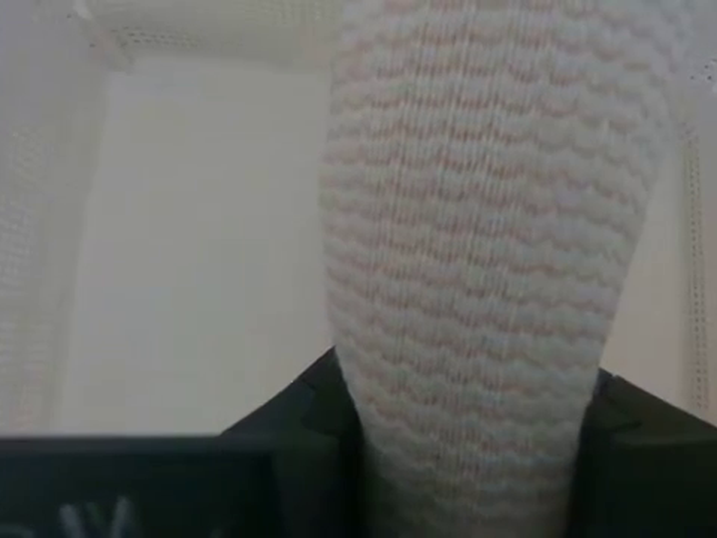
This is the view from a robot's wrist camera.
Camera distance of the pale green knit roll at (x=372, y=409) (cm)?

Not in frame.

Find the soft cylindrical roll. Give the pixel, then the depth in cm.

(x=486, y=284), 5.8 cm

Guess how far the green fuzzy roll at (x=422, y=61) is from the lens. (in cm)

No green fuzzy roll visible.

